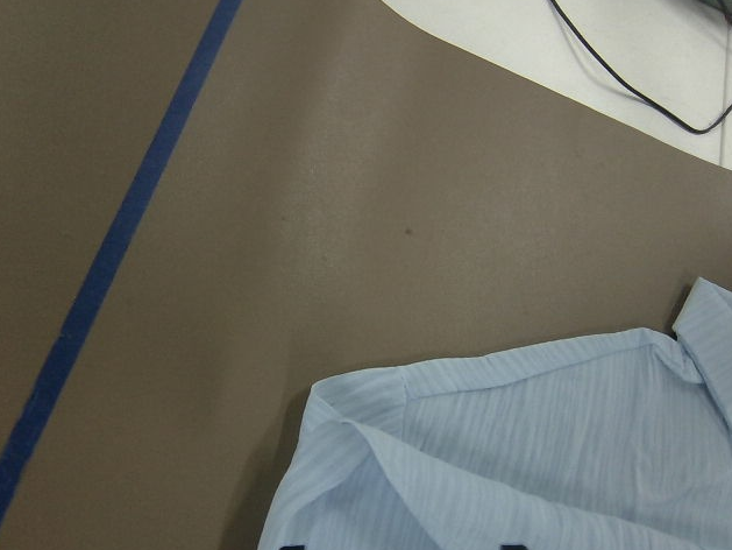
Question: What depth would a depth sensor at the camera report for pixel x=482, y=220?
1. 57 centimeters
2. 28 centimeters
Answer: 2.

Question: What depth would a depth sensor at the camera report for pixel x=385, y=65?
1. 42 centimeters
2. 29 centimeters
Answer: 2.

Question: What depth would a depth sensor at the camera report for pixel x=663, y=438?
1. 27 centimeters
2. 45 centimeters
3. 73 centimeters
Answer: 1.

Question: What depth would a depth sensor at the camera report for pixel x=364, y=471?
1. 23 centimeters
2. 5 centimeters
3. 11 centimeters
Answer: 1.

